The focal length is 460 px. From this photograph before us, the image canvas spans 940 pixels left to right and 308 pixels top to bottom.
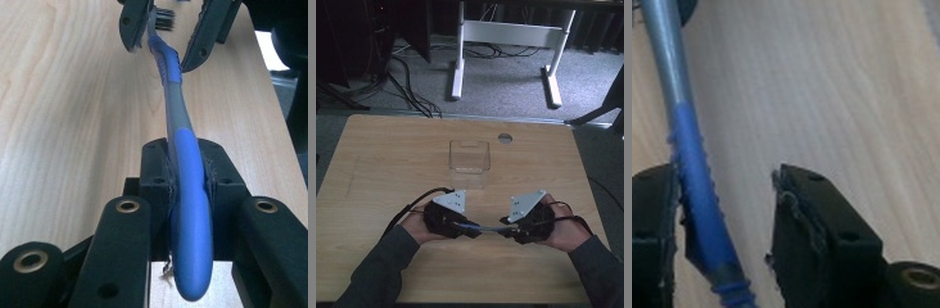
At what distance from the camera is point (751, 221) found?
210 mm

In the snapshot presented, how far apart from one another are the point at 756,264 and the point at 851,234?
133 mm

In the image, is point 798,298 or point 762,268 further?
point 762,268

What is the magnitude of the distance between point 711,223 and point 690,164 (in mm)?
14

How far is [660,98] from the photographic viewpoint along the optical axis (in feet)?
0.71

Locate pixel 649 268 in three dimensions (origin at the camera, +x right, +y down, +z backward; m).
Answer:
(-0.021, 0.018, -0.069)

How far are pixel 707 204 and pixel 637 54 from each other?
14.4 cm

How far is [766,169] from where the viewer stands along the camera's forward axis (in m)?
0.22

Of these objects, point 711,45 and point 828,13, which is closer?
point 711,45

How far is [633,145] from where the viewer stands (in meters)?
0.20

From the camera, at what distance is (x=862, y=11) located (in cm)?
27.3

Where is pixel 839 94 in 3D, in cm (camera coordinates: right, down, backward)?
(2.5, -3.0, -25.0)

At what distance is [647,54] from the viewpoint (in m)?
0.22

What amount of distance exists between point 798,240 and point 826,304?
0.01 meters

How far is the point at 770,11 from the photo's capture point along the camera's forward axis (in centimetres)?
25.4

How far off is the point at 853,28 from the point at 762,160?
0.311ft

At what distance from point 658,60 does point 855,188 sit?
0.487 feet

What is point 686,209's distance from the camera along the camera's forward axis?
0.297 feet

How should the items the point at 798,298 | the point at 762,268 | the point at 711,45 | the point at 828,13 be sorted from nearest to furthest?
the point at 798,298, the point at 762,268, the point at 711,45, the point at 828,13

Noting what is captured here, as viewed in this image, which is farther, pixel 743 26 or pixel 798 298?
pixel 743 26

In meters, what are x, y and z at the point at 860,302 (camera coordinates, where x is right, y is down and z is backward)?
(0.012, 0.024, -0.078)

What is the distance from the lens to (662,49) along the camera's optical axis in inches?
4.10

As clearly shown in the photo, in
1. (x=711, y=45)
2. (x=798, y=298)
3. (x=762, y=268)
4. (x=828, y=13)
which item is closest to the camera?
(x=798, y=298)
